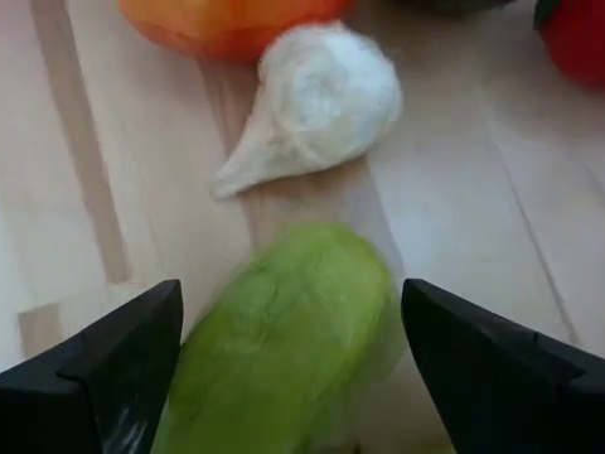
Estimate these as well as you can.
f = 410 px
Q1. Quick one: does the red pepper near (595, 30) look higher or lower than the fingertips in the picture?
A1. Higher.

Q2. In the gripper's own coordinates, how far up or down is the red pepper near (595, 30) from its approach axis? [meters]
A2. Up by 0.067m.

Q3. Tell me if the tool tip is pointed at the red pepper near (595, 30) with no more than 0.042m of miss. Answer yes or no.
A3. No.

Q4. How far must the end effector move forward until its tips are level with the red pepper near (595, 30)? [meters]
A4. About 0.023m.

